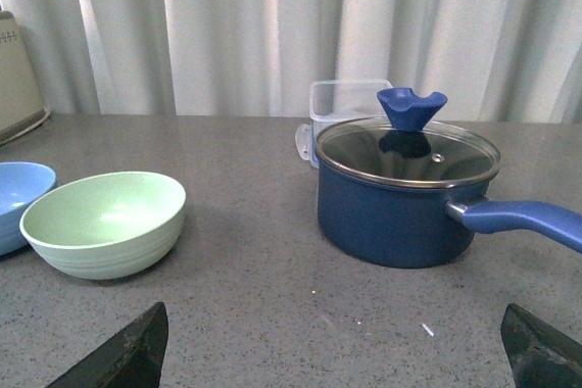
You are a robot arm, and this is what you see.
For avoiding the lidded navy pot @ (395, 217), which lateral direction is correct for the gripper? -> Left
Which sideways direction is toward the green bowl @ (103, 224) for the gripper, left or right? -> Left
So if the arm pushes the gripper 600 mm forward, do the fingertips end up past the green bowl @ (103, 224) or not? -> Yes
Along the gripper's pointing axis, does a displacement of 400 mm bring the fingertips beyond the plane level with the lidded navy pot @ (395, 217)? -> Yes
